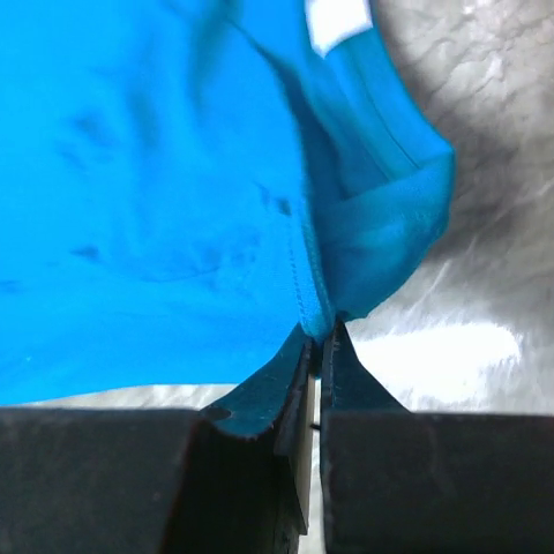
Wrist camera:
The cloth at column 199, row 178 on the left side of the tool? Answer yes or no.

Yes.

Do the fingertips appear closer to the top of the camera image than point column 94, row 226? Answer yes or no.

No.

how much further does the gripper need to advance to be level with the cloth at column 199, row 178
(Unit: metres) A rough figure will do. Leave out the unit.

0.10

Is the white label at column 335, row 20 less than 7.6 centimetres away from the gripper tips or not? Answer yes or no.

No.

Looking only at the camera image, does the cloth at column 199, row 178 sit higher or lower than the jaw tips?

Higher.

